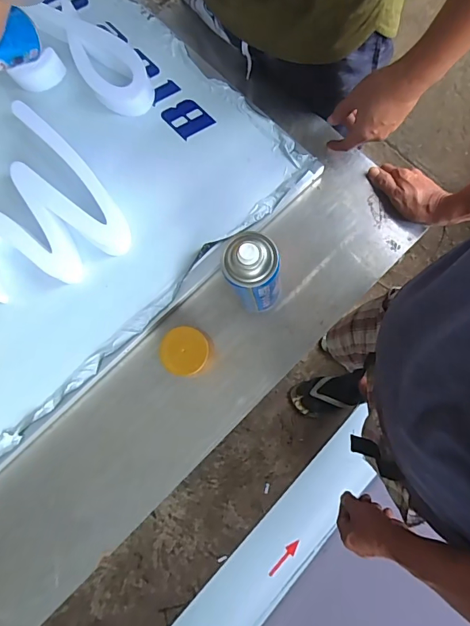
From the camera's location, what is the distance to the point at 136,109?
63.7 cm

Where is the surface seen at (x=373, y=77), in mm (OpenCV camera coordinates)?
(176, -299, 501)

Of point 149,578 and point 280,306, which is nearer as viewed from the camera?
point 280,306

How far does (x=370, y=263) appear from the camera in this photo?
0.605 meters

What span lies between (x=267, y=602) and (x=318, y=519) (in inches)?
9.42

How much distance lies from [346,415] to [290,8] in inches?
42.41

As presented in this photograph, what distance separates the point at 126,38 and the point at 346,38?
1.226 ft

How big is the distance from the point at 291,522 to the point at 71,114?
3.806 feet

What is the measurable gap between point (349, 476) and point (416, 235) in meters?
0.851

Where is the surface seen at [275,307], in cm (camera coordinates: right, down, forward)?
(5.8, -1.0, 60.2)

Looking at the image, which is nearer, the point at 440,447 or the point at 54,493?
the point at 440,447

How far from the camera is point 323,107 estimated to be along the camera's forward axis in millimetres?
622

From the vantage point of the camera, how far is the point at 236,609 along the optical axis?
1.219 m

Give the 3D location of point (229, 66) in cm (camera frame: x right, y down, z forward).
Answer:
(-1.0, -43.6, 71.2)

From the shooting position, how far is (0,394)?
0.602 metres

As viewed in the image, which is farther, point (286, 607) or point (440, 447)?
point (286, 607)

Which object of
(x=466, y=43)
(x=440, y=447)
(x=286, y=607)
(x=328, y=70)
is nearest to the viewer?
(x=440, y=447)

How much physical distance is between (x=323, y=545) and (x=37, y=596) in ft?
2.688

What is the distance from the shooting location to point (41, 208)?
597 millimetres

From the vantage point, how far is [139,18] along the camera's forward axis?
67.1 centimetres

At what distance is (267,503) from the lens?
50.99 inches

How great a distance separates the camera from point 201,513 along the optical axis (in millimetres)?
1305

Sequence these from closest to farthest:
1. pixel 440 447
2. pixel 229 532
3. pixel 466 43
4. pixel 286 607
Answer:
pixel 440 447
pixel 466 43
pixel 286 607
pixel 229 532
